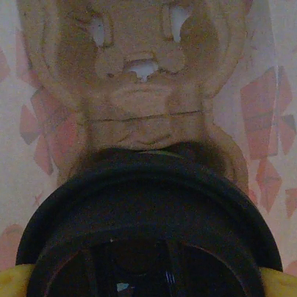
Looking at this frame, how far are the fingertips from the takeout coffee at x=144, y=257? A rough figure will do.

1 centimeter in a straight line.

